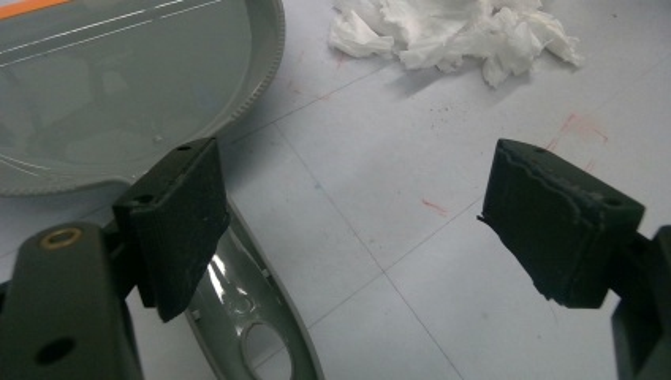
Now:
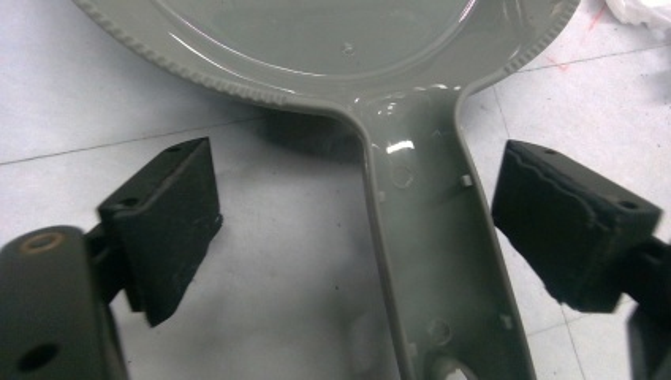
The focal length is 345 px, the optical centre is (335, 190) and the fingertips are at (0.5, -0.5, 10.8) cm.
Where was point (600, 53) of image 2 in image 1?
[350, 80]
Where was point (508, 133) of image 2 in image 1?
[297, 154]
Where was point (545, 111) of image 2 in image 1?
[321, 130]
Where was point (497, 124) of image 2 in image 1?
[287, 151]
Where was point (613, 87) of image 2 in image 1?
[366, 99]
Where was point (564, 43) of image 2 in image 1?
[321, 83]
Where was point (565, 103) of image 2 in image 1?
[335, 120]
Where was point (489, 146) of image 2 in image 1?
[285, 168]
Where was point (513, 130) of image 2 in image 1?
[300, 151]
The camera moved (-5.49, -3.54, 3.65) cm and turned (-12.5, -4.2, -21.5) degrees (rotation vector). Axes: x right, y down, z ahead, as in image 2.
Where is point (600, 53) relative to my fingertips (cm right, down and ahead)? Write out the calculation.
In image 1: (350, 80)
Lens distortion: small
Corrected for the turn = (350, 80) rotated by (12.5, 4.2, 21.5) degrees = (436, 10)
Disparity in x = 436 - 600 = -164 px
Pixels from centre = 436 - 335 = 101 px
Depth = (focal length * move right - pixels from centre * move ahead) / disparity = (345 * (-5.49) - 101 * 3.65) / (-164) = (-1894.05 - 368.65) / (-164) = -2262.7 / (-164) = 13.8 cm
Right of the camera ≈ 10.7 cm
Down from the camera ≈ -5.6 cm
From the fingertips = (right, down, depth) - fingertips = (10.7, -5.6, 13.8) - (0.5, -0.5, 10.8) = (10.2, -5.1, 3.0) cm
If I closed now, would that point be between the fingertips? no
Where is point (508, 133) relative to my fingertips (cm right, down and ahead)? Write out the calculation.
In image 1: (297, 154)
Lens distortion: small
Corrected for the turn = (297, 154) rotated by (12.5, 4.2, 21.5) degrees = (352, 69)
Disparity in x = 352 - 508 = -156 px
Pixels from centre = 352 - 335 = 17 px
Depth = (focal length * move right - pixels from centre * move ahead) / disparity = (345 * (-5.49) - 17 * 3.65) / (-156) = (-1894.05 - 62.05) / (-156) = -1956.1 / (-156) = 12.5 cm
Right of the camera = (x - centre x) * depth / focal length = (508 - 335) * 12.5 / 345 = 6.3 cm
Down from the camera = (y - centre y) * depth / focal length = (133 - 190) * 12.5 / 345 = -2.1 cm
From the fingertips = (right, down, depth) - fingertips = (6.3, -2.1, 12.5) - (0.5, -0.5, 10.8) = (5.8, -1.6, 1.7) cm
If I closed now, would that point be between the fingertips? no
